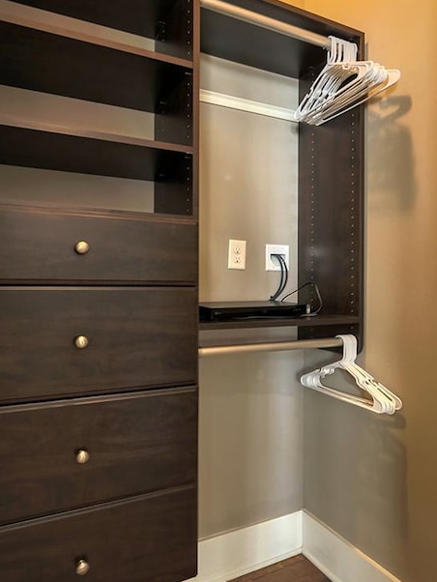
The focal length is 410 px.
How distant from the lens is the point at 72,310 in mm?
972

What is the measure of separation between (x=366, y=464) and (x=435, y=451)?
0.30m

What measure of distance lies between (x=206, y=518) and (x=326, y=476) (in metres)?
0.51

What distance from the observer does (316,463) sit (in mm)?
1726

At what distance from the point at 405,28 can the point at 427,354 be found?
3.38ft

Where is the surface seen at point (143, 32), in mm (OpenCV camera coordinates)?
(-252, -867, 1342)

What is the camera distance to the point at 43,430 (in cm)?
96

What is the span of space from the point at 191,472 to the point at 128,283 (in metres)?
0.55

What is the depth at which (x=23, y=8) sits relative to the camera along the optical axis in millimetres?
1205

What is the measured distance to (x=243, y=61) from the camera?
1553 millimetres

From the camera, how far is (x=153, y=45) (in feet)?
4.53

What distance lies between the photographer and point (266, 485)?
1.71m

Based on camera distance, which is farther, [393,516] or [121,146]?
[393,516]

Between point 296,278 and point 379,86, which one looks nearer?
point 379,86

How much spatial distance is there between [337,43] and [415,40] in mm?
249

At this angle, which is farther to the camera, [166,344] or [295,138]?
[295,138]

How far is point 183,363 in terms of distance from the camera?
110cm

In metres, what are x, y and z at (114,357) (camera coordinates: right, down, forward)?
(-0.26, 0.17, 1.02)

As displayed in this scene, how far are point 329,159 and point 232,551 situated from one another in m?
1.58

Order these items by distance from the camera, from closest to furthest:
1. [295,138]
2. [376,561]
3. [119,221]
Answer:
[119,221], [376,561], [295,138]

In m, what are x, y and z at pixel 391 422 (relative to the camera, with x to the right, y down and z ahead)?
(0.58, 0.44, 1.38)

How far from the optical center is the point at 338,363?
1470 mm

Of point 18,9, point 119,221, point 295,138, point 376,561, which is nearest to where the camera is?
point 119,221
